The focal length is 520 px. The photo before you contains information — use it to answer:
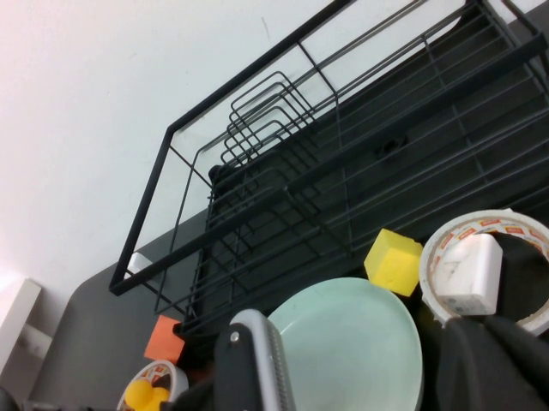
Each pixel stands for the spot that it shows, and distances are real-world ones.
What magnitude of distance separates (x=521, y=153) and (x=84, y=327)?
0.646m

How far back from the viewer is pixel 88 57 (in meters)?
0.684

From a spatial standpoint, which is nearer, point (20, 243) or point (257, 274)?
point (257, 274)

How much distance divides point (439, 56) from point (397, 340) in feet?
1.263

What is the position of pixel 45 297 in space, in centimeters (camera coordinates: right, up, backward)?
(-43.0, -15.3, -99.2)

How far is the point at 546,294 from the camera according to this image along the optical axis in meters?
0.370

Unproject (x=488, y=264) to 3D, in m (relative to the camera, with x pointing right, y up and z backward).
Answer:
(0.161, -0.035, -0.390)

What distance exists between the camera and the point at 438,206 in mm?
475

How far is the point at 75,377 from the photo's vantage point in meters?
0.719

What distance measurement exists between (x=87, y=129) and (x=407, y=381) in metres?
0.579

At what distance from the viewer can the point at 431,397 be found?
0.374 m

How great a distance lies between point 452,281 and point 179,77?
471 mm

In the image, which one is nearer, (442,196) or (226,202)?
(442,196)

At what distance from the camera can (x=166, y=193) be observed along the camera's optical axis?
83.4cm

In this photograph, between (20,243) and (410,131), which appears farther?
(20,243)

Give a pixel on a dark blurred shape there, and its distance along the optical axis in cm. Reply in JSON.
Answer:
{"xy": [493, 360], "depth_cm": 9.4}

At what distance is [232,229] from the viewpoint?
46.9 centimetres

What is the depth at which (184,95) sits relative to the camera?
2.371 ft

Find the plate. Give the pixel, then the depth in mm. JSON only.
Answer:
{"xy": [343, 343], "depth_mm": 442}
